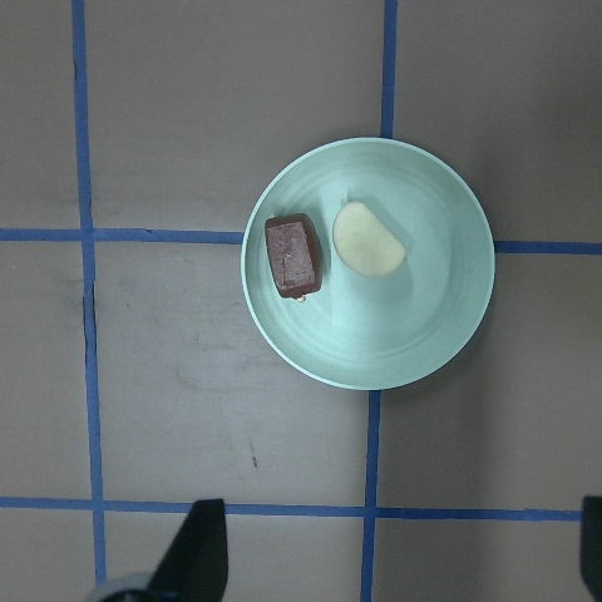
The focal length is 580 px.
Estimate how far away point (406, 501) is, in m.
0.514
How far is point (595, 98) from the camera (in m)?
0.462
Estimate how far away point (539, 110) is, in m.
0.463
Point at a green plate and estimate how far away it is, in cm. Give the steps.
Pixel: (364, 332)
Endpoints: (241, 264), (493, 264)
Apparent span = 493 - 241 = 252 px
Real span ≈ 19.9 cm
Distance from the camera = focal length · real span / apparent span = 580 · 19.9 / 252 = 45.8 cm
